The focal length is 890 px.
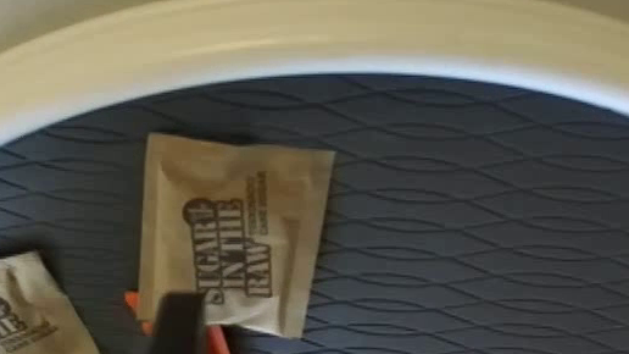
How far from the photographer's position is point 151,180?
244 millimetres

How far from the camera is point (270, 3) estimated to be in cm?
22.7

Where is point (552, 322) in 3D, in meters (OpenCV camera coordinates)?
(0.072, 0.044, 0.272)

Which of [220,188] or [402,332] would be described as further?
[402,332]

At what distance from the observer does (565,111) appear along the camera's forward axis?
234 millimetres

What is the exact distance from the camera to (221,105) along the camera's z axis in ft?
0.768

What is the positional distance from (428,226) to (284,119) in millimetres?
52

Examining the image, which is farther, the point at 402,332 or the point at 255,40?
the point at 402,332

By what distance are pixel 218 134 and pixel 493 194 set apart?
77 millimetres

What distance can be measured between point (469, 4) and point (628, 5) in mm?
45

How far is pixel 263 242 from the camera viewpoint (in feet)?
0.834

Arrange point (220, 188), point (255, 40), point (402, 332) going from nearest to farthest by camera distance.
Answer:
point (255, 40)
point (220, 188)
point (402, 332)

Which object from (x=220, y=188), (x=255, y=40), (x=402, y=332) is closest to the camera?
(x=255, y=40)

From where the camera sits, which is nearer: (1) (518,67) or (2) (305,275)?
(1) (518,67)

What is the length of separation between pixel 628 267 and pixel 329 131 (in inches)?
3.83

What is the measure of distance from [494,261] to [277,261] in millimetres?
63

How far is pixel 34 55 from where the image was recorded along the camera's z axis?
241 millimetres

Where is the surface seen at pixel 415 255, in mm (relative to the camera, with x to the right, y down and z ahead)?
(29, 23, 259)

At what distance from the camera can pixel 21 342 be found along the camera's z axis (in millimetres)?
273

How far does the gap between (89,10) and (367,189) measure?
0.294ft

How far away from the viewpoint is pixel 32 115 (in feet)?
0.751

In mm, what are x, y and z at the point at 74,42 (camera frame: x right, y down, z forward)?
(-64, -36, 238)

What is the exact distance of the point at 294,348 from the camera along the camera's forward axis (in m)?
0.278
